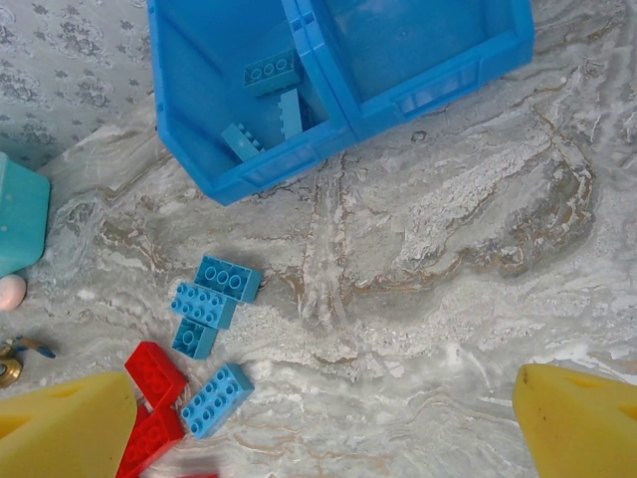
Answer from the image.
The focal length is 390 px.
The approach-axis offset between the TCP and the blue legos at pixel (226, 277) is 264 millimeters.
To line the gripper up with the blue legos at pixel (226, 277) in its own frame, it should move 93 millimeters to the left and 126 millimeters down.
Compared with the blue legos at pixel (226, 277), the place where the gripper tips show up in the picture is lower.
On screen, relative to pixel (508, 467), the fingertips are higher.
